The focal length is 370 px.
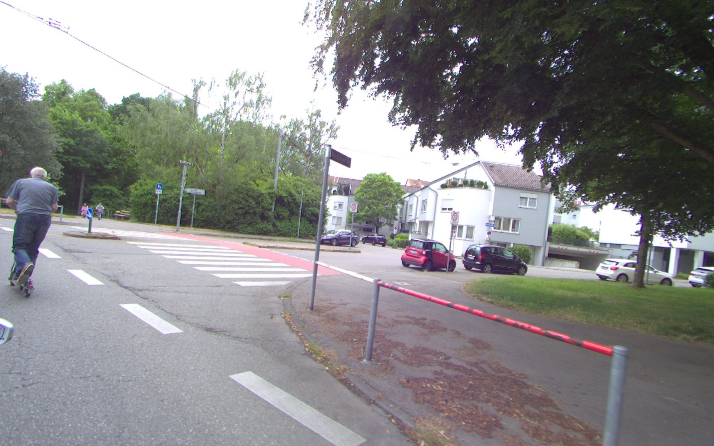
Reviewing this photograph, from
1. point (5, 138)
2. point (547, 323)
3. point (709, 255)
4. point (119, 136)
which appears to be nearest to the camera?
point (547, 323)

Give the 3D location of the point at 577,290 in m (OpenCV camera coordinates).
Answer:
(8.21, 2.07, 13.77)

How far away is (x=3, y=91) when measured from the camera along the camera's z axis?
26765 mm

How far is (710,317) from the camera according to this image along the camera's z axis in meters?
9.30

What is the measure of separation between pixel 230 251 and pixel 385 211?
146 ft

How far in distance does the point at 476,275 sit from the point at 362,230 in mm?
50898

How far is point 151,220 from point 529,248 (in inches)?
1303

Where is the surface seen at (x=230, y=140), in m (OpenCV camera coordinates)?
(-9.73, -6.74, 27.87)

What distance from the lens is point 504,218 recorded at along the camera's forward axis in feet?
124

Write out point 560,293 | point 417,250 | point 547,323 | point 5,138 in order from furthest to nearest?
point 5,138 → point 417,250 → point 560,293 → point 547,323

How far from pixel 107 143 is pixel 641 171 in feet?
148

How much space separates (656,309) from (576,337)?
17.7ft

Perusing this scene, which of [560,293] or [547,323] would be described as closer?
[547,323]

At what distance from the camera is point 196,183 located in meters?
29.1

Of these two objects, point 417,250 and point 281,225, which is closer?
point 417,250

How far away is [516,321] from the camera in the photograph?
742 cm

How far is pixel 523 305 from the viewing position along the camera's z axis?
30.2 ft

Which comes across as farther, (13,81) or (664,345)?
(13,81)

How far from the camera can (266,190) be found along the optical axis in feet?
103

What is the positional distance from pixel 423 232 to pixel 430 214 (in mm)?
5335

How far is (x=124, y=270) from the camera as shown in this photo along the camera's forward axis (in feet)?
27.5

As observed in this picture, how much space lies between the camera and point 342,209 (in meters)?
68.6

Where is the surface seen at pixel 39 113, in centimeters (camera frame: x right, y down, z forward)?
(-2401, -863, 2763)
